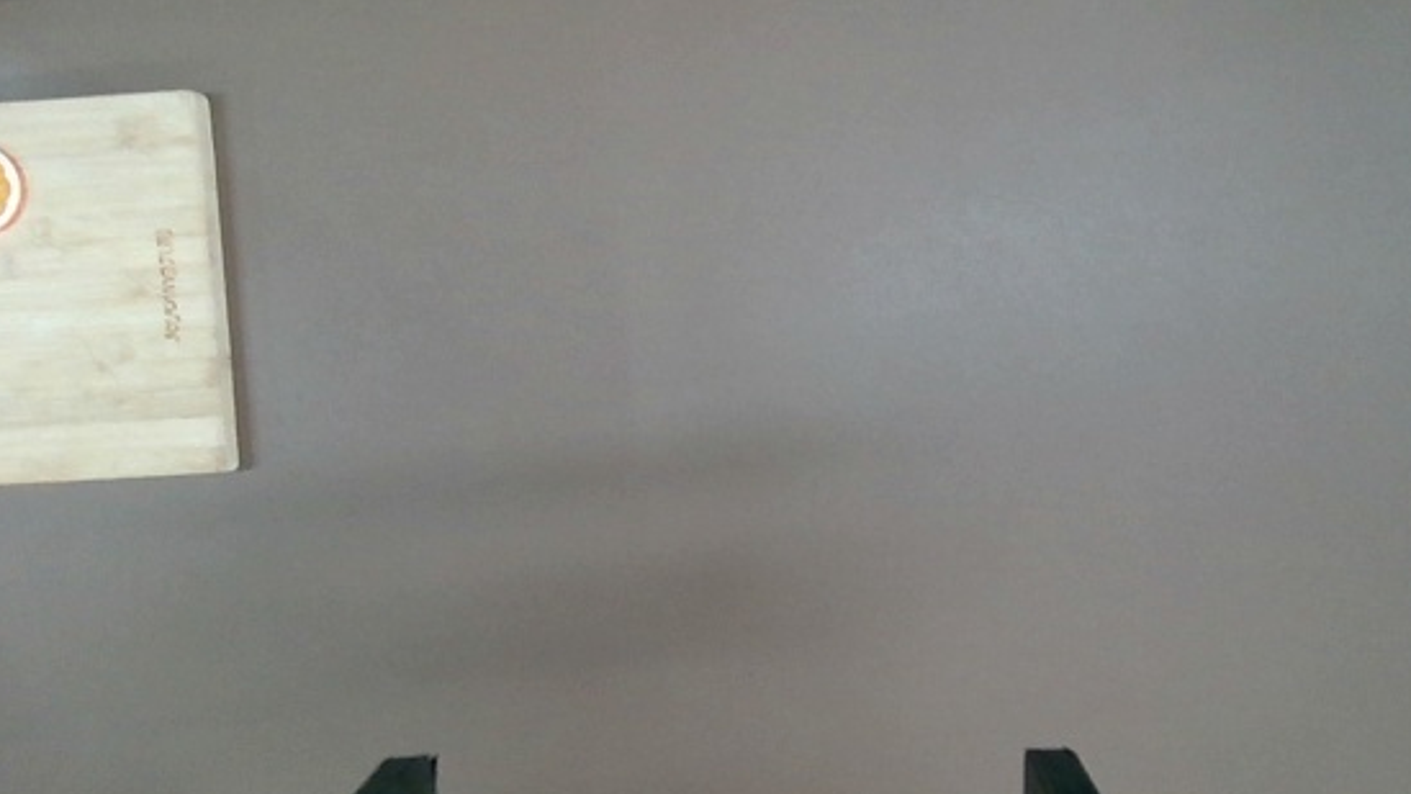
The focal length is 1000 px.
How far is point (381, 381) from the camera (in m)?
0.630
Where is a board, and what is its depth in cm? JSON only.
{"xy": [98, 278], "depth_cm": 62.1}
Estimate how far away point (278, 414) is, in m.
0.634
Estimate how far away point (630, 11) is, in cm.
61.0
